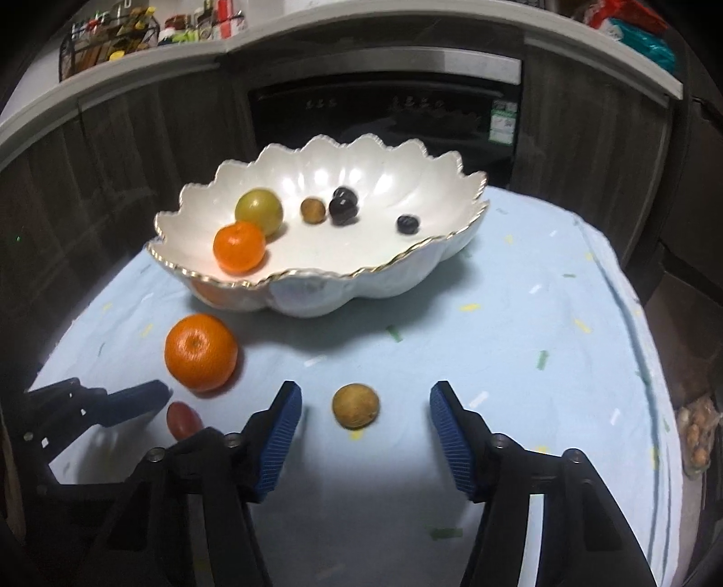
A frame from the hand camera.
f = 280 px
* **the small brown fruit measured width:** 2.3 centimeters
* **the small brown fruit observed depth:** 12.2 centimeters
